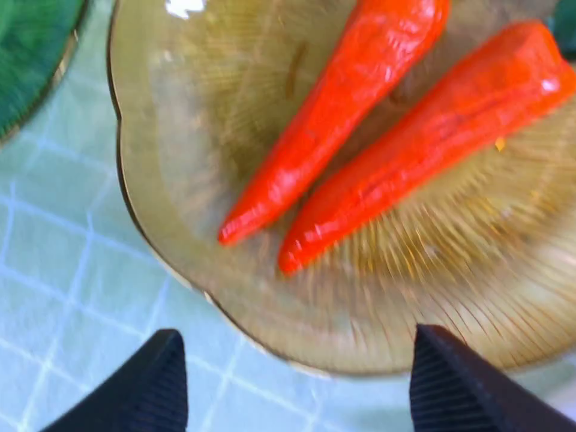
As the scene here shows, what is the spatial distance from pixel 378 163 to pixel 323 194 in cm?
2.8

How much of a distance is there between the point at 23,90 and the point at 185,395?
22.6 cm

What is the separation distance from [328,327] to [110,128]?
0.495 ft

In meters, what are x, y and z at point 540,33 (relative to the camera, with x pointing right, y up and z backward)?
(0.094, 0.068, -0.206)

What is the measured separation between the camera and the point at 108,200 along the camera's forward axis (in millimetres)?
283

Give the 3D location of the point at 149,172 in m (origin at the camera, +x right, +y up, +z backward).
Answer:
(-0.063, 0.020, -0.246)

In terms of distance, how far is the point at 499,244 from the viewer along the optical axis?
239mm

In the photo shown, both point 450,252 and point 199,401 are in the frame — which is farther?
point 199,401

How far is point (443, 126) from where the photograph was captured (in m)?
0.217

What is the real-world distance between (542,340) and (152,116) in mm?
189

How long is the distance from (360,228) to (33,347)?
0.626ft

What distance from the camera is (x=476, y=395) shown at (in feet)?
0.278

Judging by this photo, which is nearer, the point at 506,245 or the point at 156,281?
the point at 506,245

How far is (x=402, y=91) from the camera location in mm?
251

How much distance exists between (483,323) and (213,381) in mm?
136

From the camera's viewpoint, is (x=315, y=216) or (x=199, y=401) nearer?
(x=315, y=216)

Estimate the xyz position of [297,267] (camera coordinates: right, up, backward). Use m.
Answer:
(0.004, -0.024, -0.253)

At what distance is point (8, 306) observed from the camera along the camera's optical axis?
300 mm

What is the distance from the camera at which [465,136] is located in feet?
0.707

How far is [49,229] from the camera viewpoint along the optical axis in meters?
0.291

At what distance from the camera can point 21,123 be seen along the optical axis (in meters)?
0.277
